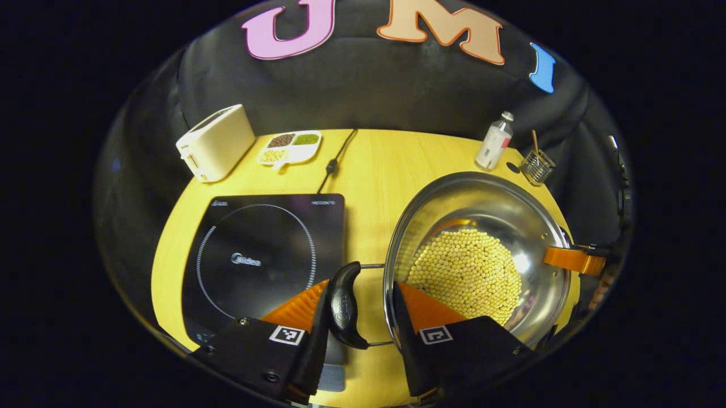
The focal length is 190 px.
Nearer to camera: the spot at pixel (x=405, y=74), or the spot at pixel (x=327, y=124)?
The spot at pixel (x=405, y=74).
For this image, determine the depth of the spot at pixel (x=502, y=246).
18.8 cm.
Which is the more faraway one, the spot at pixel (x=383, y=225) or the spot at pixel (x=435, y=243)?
The spot at pixel (x=383, y=225).
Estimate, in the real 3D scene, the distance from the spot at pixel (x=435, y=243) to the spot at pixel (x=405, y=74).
44.3 cm.
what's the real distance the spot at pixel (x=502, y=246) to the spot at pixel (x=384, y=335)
20.6 cm.
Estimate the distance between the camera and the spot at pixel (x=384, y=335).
17.6 cm.
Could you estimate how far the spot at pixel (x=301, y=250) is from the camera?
21.2 cm.
